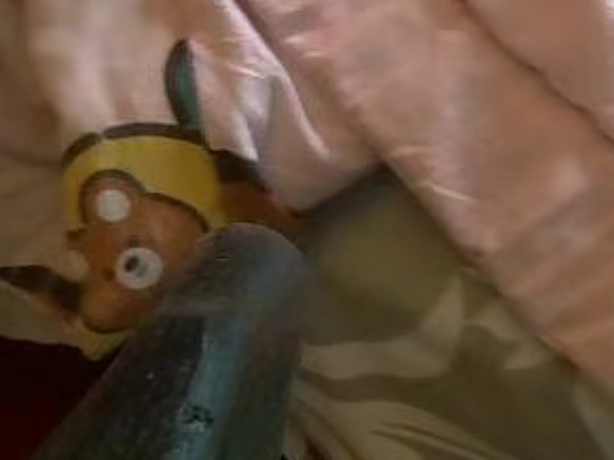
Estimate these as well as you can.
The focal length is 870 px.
Straight-line distance, the spot at pixel 24,193 to the spot at pixel 388,147? (in cm)
Answer: Around 12.6 centimeters.
Who's farther from the camera here, the spot at pixel 24,193 or the spot at pixel 581,39?
Answer: I'd go with the spot at pixel 24,193.
Ranking the spot at pixel 392,359 and the spot at pixel 439,111 by distance from the camera, which comes out farther?
Answer: The spot at pixel 392,359 is further.
From the camera, how far is the spot at pixel 367,34? (in cm)
Answer: It's about 27.2 centimeters away.
What's the depth to the spot at pixel 596,270? (in cm)
Answer: The spot at pixel 596,270 sits about 24.8 centimeters away.
Estimate the true distance between the spot at pixel 367,34 and the spot at pixel 392,359. (in cm)
Answer: It's about 11.6 centimeters.
